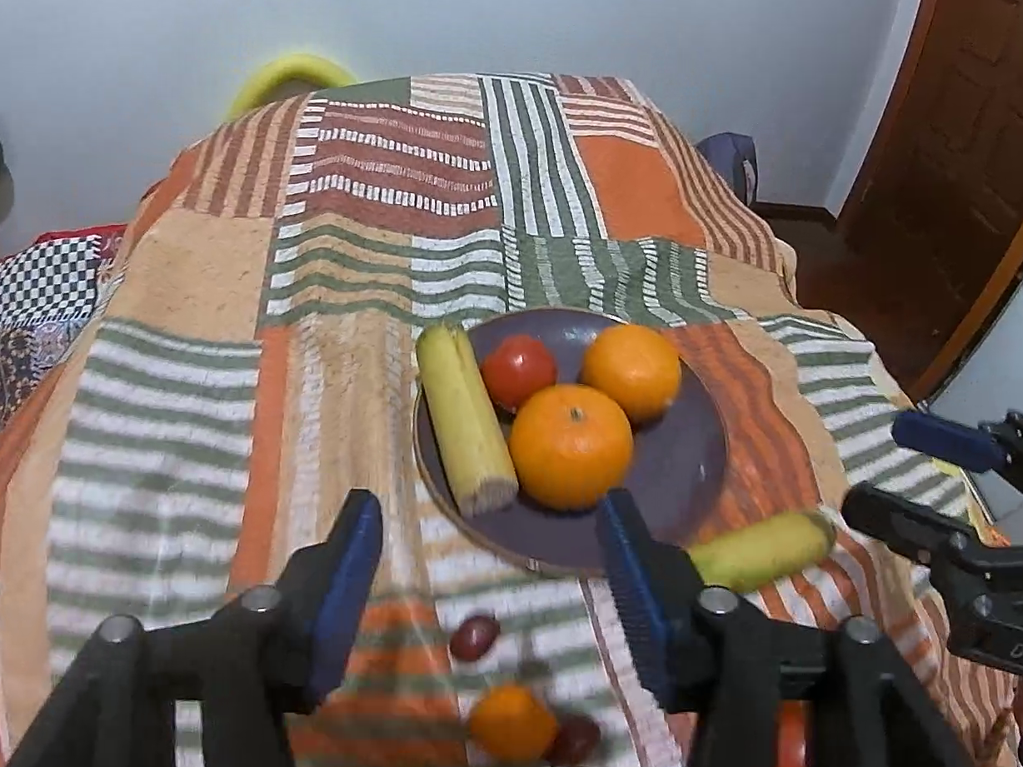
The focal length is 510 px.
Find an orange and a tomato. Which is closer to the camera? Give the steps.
Orange: pixel (571, 440), depth: about 24.9 cm
Tomato: pixel (521, 365), depth: about 29.4 cm
Depths: 24.9 < 29.4
Closer: orange
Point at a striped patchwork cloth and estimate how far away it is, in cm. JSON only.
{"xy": [238, 380], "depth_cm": 30.7}
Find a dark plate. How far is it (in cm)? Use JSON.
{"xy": [678, 463], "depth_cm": 29.8}
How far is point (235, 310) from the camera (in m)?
0.33
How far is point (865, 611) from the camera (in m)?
0.22
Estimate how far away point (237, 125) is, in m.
0.42
